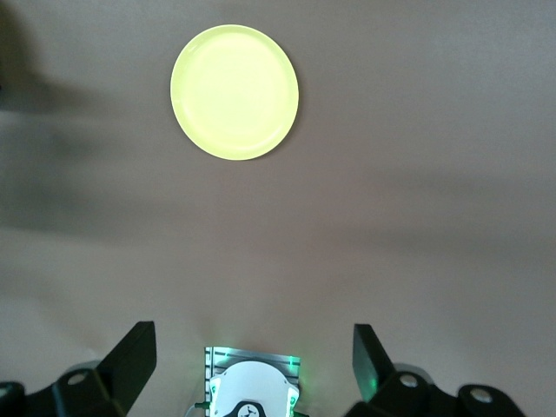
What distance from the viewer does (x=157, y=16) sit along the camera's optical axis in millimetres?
466

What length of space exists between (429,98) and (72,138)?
55.4 centimetres

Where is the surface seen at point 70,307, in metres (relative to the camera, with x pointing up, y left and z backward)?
(-0.193, 0.416, -0.661)

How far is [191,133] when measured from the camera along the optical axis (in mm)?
510

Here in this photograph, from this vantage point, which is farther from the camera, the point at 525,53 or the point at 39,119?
the point at 39,119

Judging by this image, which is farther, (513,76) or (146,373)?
(513,76)

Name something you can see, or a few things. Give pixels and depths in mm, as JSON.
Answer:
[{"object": "yellow plate", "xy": [234, 92], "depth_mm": 490}]

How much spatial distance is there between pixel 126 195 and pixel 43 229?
0.182m

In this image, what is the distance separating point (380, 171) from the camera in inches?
20.52

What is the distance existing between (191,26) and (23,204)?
0.429 meters

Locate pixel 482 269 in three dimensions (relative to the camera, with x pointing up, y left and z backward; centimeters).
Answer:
(-10.2, -34.5, -56.8)

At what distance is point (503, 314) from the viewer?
1.955 ft

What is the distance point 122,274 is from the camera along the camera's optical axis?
0.625 meters

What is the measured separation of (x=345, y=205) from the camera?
21.47 inches

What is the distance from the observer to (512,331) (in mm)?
607

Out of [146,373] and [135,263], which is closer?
[146,373]

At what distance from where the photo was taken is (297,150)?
0.519 meters

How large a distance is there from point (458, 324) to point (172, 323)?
1.772 ft
